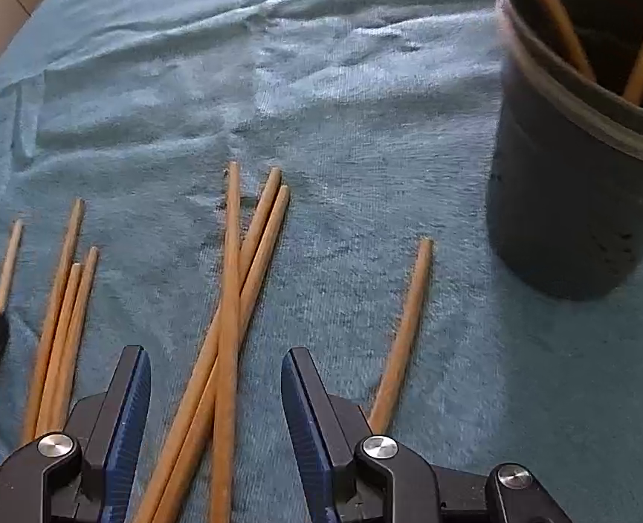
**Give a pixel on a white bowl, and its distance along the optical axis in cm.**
No white bowl visible.

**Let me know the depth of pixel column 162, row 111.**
24.8 cm.

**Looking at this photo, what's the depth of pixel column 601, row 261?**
13.2 cm.

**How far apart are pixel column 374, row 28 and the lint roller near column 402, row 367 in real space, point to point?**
No lint roller in this image.

